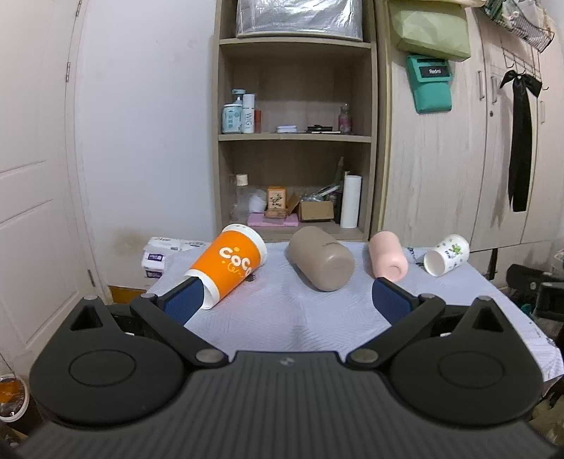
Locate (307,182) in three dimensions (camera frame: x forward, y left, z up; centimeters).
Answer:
(106.8, -9.2, 14.6)

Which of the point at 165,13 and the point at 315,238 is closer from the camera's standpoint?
the point at 315,238

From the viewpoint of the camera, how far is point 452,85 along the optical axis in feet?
2.044

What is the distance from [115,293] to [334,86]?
160.4cm

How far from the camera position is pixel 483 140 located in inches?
26.52

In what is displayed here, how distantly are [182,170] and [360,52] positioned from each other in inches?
34.07

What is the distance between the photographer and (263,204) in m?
1.000

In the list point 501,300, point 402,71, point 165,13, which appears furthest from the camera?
point 165,13

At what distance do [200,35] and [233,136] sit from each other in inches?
24.62

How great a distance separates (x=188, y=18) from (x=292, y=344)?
1286 millimetres

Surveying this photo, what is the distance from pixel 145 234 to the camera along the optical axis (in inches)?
46.91

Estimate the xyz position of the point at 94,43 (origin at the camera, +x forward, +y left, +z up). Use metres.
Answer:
(0.848, 0.971, 0.890)

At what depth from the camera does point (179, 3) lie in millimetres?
843

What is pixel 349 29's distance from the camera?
62.2cm

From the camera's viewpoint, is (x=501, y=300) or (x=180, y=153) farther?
(x=180, y=153)

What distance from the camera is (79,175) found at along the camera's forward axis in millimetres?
1032

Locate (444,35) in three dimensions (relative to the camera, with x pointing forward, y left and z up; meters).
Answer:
(0.486, -0.435, 0.496)

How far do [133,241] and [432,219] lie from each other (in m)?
1.344

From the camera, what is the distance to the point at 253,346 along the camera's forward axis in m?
0.285

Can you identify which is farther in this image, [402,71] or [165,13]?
[165,13]

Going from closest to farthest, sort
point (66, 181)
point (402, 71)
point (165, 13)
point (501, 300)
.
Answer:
point (501, 300)
point (402, 71)
point (165, 13)
point (66, 181)

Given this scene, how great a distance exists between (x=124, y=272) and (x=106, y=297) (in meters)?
0.240

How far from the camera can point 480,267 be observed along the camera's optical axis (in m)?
0.835
